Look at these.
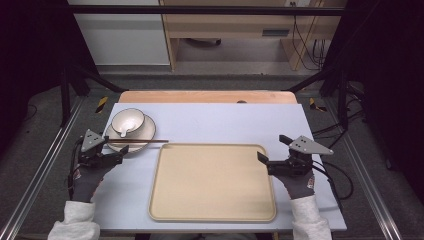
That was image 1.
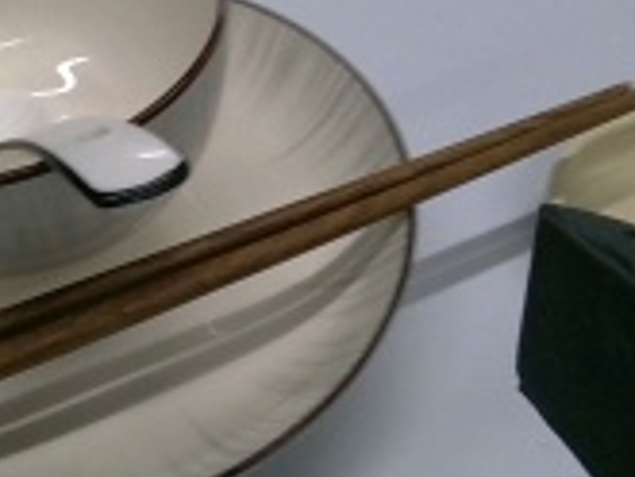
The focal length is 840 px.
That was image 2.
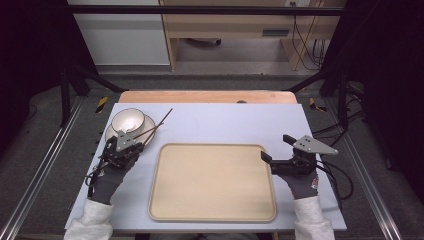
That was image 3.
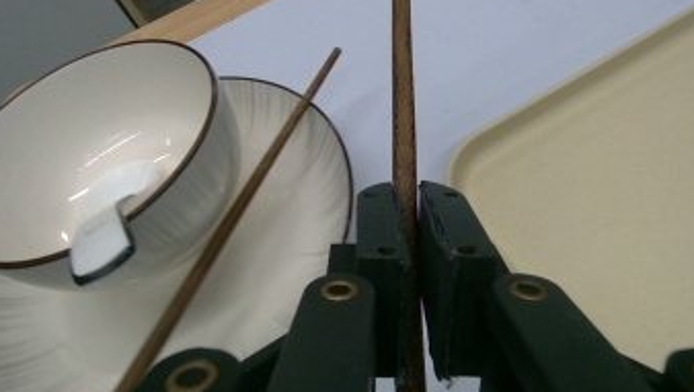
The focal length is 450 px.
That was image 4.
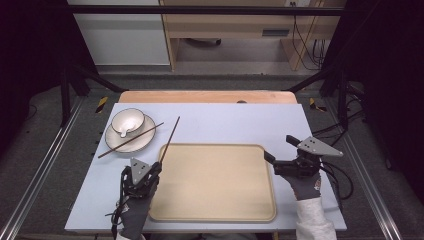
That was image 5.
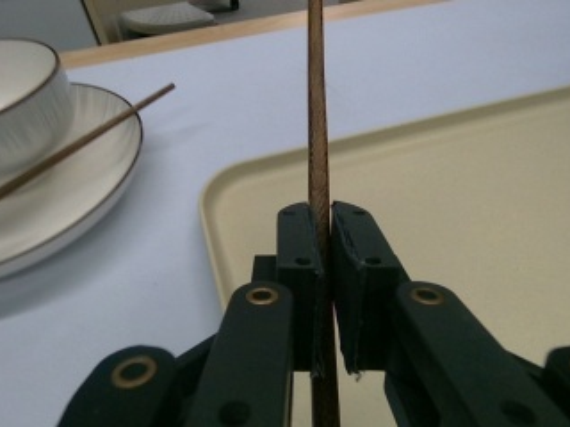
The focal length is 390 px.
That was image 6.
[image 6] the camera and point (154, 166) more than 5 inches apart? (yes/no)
yes
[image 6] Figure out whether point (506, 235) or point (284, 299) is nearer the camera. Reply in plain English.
point (284, 299)
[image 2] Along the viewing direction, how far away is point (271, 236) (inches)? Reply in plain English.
The camera is 7.5 inches from point (271, 236).
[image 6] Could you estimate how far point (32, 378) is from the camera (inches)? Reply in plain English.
Point (32, 378) sits about 6.8 inches away.
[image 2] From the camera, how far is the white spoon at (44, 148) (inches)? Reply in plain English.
5.6 inches from the camera.
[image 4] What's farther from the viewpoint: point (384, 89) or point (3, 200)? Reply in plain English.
It's point (384, 89).
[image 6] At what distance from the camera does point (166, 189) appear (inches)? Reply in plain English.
About 10.0 inches from the camera.
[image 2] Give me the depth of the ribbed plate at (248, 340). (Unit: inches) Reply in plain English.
8.2 inches.
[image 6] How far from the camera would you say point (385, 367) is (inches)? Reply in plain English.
Maybe 3.1 inches.
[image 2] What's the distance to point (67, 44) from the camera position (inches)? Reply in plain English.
That's 9.1 inches.
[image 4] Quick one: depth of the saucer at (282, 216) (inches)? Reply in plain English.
The saucer at (282, 216) sits about 8.5 inches away.
